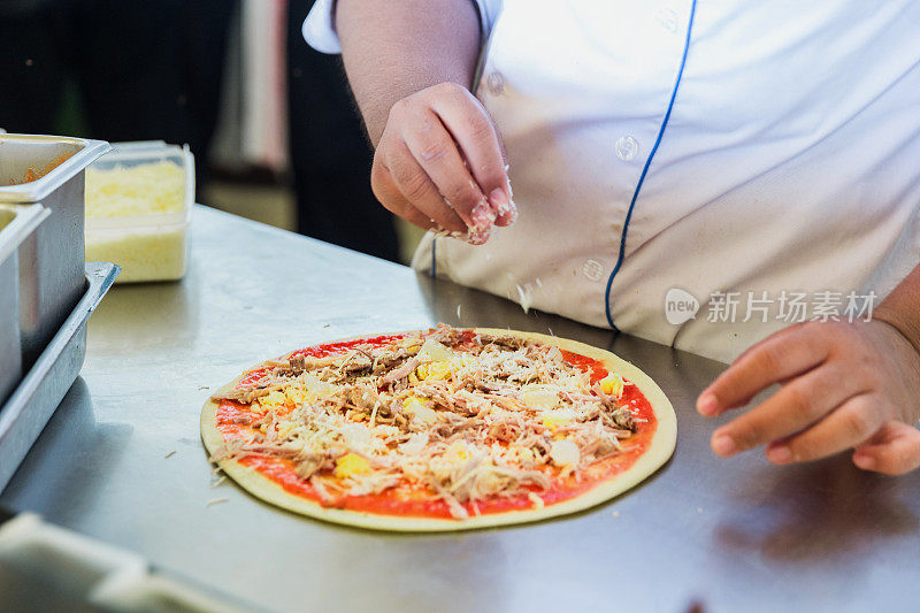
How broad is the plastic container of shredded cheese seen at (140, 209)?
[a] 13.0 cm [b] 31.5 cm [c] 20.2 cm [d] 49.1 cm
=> a
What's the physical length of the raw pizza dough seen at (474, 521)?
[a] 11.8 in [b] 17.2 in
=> a
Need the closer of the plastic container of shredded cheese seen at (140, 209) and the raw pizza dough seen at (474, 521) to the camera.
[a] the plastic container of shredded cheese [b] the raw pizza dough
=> b
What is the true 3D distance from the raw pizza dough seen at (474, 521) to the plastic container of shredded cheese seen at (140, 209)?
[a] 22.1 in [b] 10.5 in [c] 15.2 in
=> a
